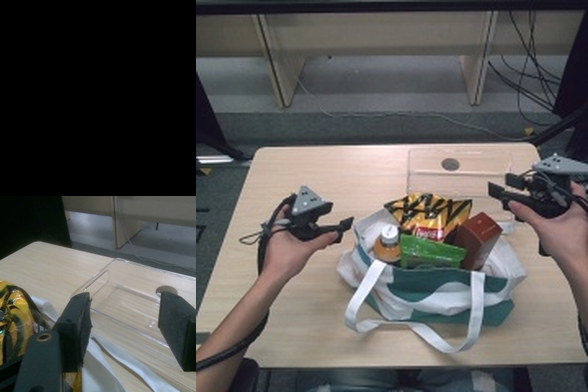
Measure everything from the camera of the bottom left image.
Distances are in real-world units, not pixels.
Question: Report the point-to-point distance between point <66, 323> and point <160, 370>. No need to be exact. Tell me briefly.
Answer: I get 26 cm.

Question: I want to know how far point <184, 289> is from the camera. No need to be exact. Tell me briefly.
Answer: Approximately 40 cm.

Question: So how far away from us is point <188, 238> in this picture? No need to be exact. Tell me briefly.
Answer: About 188 cm from the camera.

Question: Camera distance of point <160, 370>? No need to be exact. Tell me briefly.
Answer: About 27 cm.

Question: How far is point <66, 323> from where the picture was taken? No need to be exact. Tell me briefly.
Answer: Close to 7 cm.

